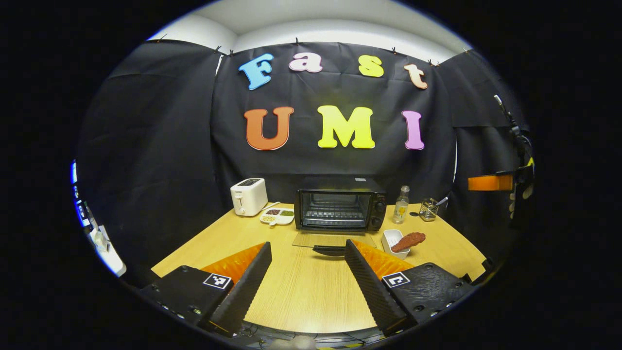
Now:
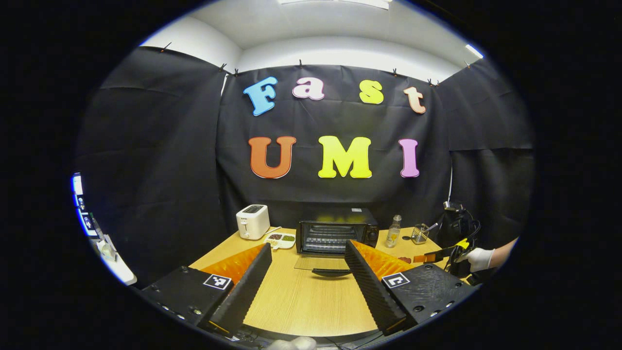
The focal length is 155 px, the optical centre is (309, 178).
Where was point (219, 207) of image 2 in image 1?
[214, 185]
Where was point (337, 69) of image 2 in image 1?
[335, 45]
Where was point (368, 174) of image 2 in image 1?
[371, 144]
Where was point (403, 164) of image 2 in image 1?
[407, 135]
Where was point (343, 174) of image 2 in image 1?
[344, 144]
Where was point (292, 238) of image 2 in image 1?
[291, 213]
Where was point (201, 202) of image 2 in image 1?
[196, 180]
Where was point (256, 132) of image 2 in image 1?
[252, 105]
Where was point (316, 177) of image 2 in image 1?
[315, 147]
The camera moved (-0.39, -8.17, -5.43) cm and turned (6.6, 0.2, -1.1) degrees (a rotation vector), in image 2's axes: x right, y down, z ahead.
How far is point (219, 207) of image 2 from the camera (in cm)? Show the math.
In image 1: (214, 185)
Lens distortion: too large to triangulate
Depth by eye ≈ 87.9 cm
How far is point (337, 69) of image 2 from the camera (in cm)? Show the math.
In image 1: (335, 45)
Lens distortion: too large to triangulate
Depth by eye ≈ 84.4 cm
